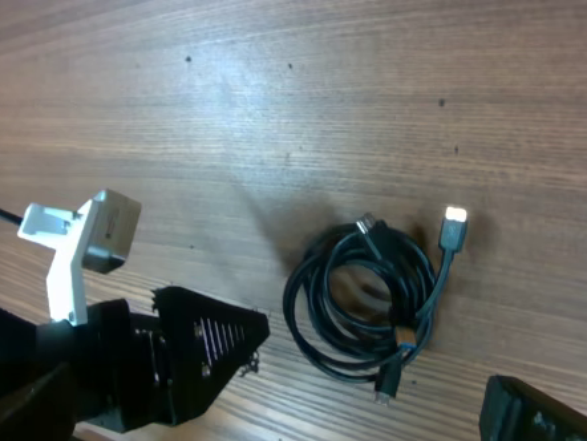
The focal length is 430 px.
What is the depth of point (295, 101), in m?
0.345
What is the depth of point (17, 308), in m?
0.554
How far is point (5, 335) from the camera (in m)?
0.203
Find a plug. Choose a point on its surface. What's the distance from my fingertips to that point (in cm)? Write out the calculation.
Where the fingertips would meet: at (284, 396), depth ≈ 9.5 cm
Plug: at (453, 230), depth ≈ 27.8 cm
Forward = object depth − fingertip depth = 27.8 − 9.5 = 18.3 cm
Right of the fingertips ≈ 10.9 cm
Down from the fingertips ≈ -4.0 cm
Straight-line distance = √(forward² + right² + down²) = √(18.3² + 10.9² + (-4.0)²) = 21.7 cm
